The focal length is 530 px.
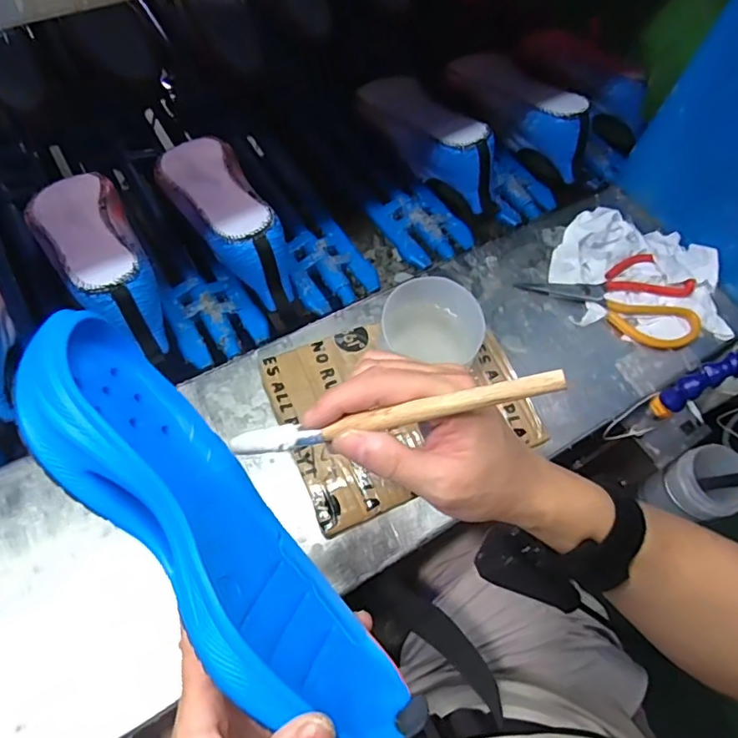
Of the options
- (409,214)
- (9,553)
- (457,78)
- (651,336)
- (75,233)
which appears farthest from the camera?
(457,78)

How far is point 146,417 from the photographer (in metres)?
0.31

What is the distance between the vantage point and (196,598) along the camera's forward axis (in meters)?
0.26

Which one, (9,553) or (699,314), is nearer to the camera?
(9,553)

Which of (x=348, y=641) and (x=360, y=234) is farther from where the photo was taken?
(x=360, y=234)

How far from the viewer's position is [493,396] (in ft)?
0.83

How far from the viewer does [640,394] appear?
22.01 inches

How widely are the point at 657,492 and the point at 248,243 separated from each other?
1.735 ft

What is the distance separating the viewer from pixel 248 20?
0.78 metres

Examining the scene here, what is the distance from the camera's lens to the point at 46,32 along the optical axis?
0.71 metres

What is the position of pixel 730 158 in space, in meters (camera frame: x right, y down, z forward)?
(0.391, -0.228, 0.578)

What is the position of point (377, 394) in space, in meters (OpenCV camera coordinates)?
(0.004, 0.013, 0.272)

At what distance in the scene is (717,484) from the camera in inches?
23.13

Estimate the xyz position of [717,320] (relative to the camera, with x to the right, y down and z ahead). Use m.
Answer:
(0.398, -0.056, 0.610)

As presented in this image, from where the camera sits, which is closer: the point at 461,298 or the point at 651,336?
the point at 461,298

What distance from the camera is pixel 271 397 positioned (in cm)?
50.1

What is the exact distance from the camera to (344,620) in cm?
32.2

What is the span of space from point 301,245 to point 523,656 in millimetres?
499

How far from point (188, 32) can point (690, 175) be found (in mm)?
713

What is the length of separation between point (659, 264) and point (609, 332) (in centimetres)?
11.0

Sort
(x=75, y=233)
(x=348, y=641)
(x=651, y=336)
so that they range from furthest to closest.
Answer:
(x=651, y=336) → (x=75, y=233) → (x=348, y=641)

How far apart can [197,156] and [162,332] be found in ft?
0.78

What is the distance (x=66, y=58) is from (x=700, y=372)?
2.815ft
